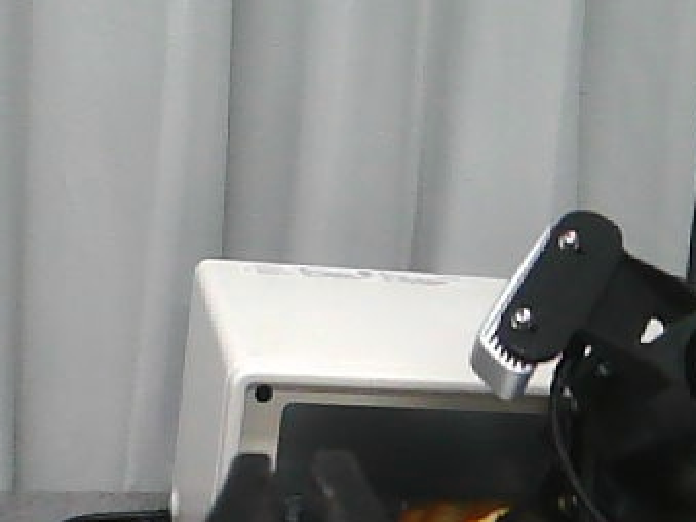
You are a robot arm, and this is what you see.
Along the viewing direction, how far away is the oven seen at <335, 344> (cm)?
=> 48.5 cm
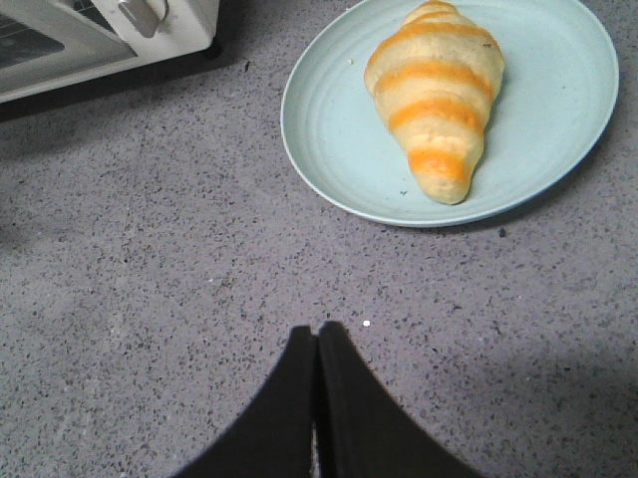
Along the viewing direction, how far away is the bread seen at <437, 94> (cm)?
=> 27.6 cm
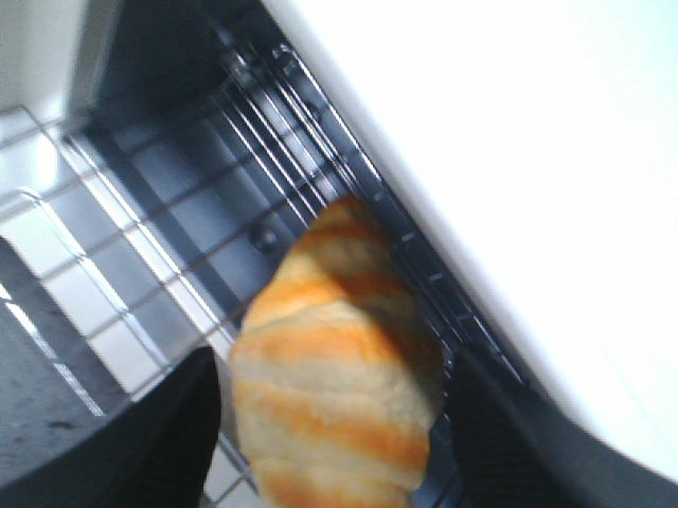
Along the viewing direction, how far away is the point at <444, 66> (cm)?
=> 10.1 cm
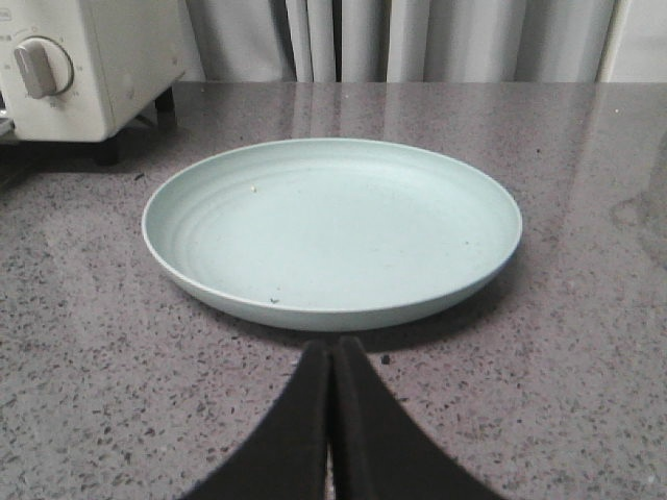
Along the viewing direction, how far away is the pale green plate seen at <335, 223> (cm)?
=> 30.8 cm
